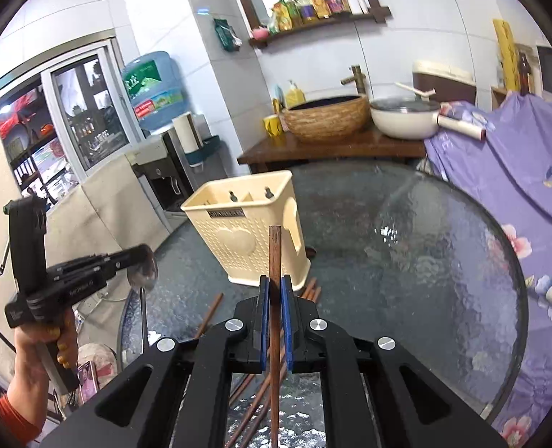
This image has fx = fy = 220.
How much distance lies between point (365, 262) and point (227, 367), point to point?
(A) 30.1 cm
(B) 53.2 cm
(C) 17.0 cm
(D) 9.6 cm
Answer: (A)
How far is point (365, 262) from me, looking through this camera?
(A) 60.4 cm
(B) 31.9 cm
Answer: (B)
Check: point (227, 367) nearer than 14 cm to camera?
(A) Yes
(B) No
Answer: (A)
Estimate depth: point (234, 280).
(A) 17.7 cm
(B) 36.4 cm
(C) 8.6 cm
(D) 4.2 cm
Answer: (B)
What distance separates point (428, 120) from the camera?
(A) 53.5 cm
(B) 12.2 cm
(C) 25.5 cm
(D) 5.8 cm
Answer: (A)
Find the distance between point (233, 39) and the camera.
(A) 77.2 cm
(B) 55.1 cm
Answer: (A)
